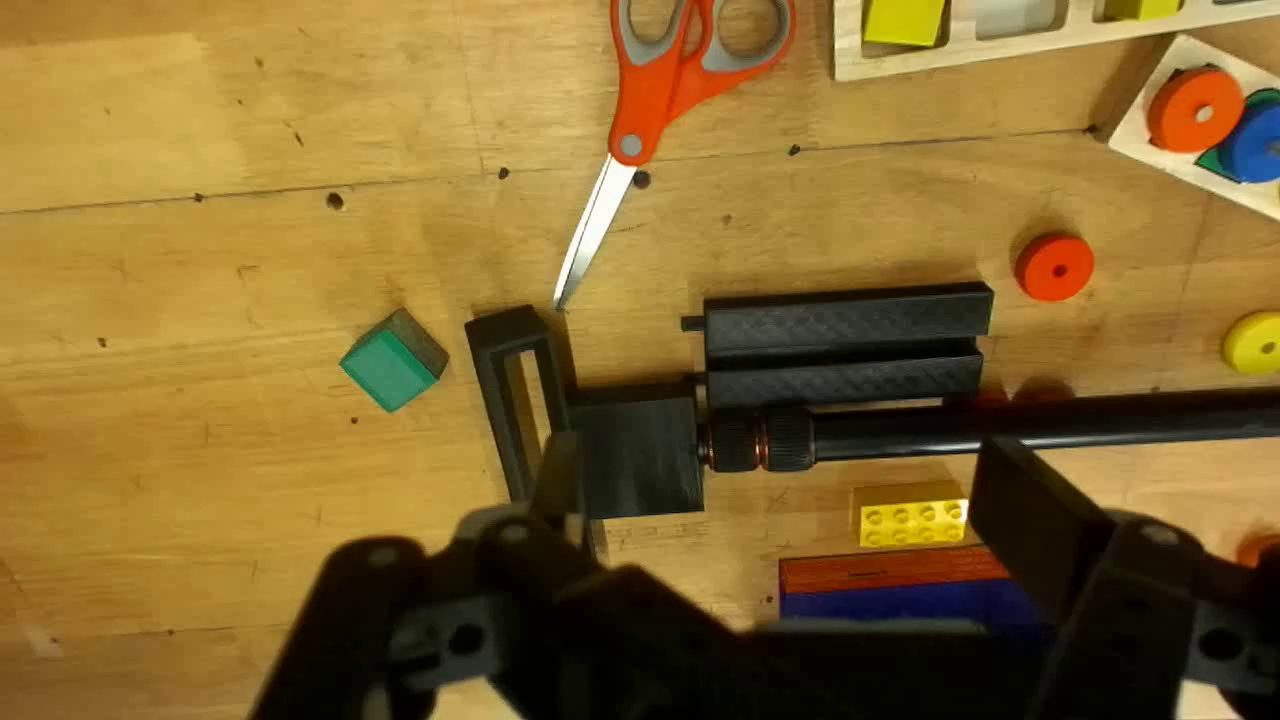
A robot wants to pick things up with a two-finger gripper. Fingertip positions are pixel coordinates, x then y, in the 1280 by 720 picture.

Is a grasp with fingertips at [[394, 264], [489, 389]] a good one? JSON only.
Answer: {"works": false, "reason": "slips"}

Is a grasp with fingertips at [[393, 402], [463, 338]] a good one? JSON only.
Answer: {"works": true}

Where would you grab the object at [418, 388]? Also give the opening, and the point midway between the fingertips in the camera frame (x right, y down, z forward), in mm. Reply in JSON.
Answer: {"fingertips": [[349, 304], [453, 390]], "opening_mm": 73, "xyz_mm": [-133, -8, 407]}

